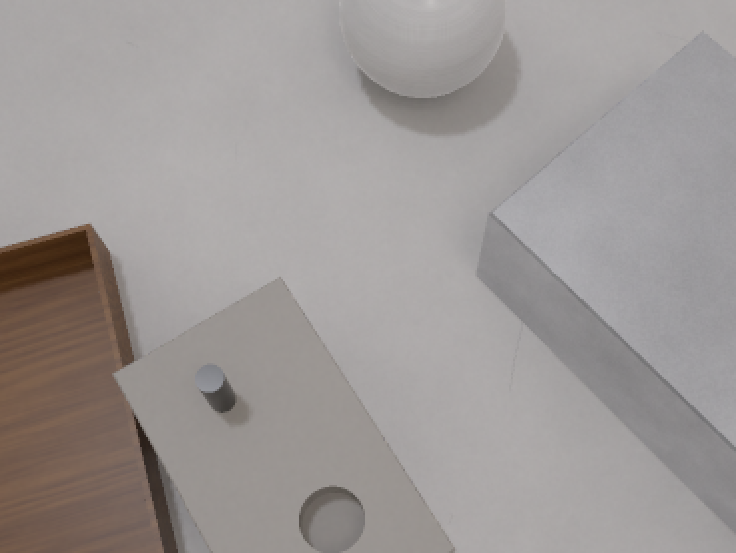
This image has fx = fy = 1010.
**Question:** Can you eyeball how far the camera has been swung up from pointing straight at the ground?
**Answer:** 22°

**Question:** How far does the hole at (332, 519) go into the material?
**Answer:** 1.0 cm

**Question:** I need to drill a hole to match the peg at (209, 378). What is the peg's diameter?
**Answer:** 0.8 cm

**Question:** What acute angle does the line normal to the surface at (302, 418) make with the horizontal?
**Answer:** 90°

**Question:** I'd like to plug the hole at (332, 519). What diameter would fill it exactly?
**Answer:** 1.8 cm

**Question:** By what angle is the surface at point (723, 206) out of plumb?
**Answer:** 90°

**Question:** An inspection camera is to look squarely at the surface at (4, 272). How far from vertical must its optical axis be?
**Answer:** 88°

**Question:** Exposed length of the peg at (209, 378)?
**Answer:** 2.2 cm

